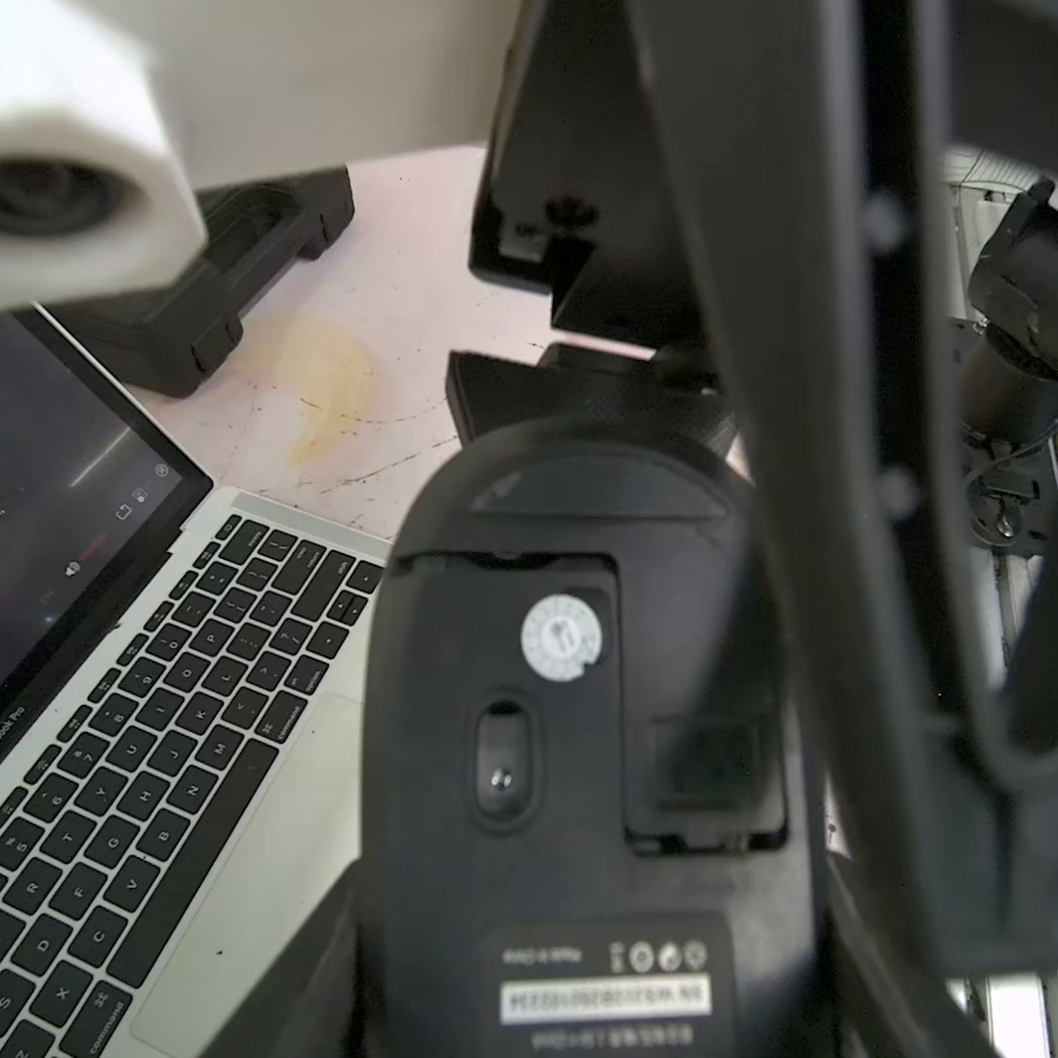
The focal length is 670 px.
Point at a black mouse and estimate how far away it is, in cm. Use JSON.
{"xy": [556, 762], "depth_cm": 7.9}
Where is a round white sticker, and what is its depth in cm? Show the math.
Pixel: (561, 637)
Edge pixels: (528, 664), (593, 610)
Size in pixels = sqrt((593 - 528)^2 + (664 - 610)^2) = 85 px
Real size ≈ 1.0 cm
Depth = focal length * real size / size in pixels = 670 * 1.0 / 85 = 7.9 cm
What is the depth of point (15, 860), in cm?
28.3
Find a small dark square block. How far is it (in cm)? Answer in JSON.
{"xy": [705, 762], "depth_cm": 8.1}
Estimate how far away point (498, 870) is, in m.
0.07
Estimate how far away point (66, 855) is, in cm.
28.5
